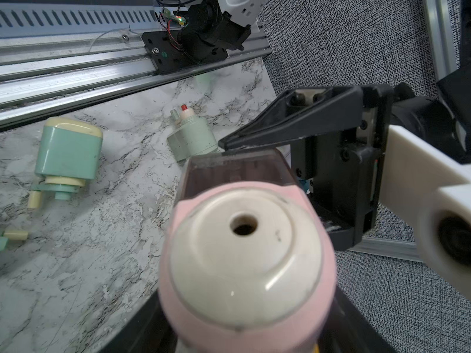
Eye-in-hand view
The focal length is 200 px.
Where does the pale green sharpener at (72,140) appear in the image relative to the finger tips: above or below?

In the image, the pale green sharpener at (72,140) is above the finger tips.

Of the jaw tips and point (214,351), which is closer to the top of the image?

The jaw tips are nearer the top of the image than point (214,351).

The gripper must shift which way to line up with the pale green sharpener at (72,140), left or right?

Horizontally, the pale green sharpener at (72,140) is offset from the gripper to the left.

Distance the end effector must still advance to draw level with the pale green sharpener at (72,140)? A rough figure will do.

Along where the gripper points, the separation between its tips and the pale green sharpener at (72,140) is 15 cm.

